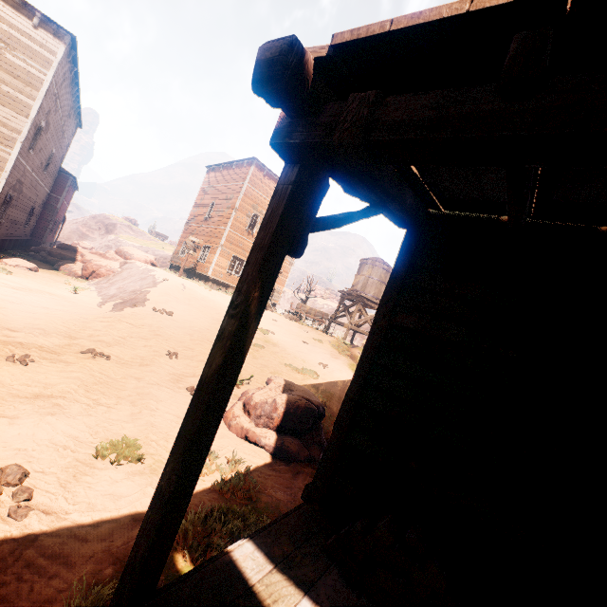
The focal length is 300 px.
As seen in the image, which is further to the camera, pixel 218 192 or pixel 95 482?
pixel 218 192

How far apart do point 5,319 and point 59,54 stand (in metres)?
14.0

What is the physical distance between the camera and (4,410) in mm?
4152

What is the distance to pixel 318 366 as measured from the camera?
1419 cm

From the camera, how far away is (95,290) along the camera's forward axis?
603 inches

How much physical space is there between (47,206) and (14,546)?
31.7 metres

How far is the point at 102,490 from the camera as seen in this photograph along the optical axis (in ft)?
11.3

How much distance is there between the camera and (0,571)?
2.29 meters

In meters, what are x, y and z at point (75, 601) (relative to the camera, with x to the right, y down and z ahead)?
(-1.60, 2.10, 2.13)

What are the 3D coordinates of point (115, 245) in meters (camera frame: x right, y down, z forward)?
(-30.53, -9.46, 49.22)

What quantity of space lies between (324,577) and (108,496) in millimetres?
2653

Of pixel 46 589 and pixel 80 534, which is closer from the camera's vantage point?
pixel 46 589

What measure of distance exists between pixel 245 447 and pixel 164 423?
1555 millimetres

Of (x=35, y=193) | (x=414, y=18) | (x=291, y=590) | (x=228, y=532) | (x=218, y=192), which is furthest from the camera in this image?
(x=218, y=192)

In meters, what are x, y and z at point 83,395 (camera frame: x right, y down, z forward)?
(-3.94, 1.64, 5.45)

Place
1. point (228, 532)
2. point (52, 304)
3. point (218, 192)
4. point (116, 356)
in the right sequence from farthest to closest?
1. point (218, 192)
2. point (52, 304)
3. point (116, 356)
4. point (228, 532)

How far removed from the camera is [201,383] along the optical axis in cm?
168

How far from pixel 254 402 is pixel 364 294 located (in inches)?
606

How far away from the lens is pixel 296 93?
1268 mm

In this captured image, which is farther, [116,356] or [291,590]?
[116,356]

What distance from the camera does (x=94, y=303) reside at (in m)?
12.9

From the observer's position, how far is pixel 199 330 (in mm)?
12430

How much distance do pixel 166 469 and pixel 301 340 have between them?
1655 centimetres
